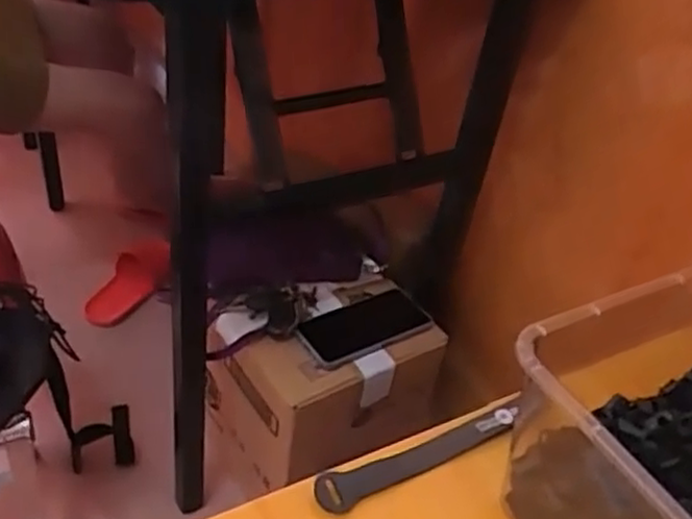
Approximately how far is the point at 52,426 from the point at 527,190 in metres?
0.709

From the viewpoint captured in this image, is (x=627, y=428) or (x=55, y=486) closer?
(x=627, y=428)

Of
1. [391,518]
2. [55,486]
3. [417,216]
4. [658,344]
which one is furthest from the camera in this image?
[417,216]

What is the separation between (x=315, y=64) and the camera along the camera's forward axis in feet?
3.067

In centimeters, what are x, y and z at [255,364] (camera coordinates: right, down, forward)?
(-10.7, 12.4, 86.6)

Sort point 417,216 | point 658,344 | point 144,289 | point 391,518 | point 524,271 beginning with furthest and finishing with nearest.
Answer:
point 144,289
point 417,216
point 524,271
point 658,344
point 391,518

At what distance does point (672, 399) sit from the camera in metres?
0.545

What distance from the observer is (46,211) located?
153.3cm

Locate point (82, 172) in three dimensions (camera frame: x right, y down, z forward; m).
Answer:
(-0.541, -0.179, 1.489)

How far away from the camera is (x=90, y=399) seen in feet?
3.681

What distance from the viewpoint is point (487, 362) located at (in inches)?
36.47

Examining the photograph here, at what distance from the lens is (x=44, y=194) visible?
4.981ft

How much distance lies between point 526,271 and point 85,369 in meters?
0.681

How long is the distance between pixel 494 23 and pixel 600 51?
1.413 feet

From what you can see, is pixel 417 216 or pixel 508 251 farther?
pixel 417 216

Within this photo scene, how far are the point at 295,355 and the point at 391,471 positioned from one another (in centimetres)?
36.5

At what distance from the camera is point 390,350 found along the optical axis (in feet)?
2.954

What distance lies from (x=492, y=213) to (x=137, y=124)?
57.0 centimetres

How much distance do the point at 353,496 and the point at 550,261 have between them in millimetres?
460

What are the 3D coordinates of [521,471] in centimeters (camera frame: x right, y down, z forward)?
(11.3, 13.6, 47.8)

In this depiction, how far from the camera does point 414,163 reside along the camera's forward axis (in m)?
0.817

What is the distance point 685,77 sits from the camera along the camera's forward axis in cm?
116.8
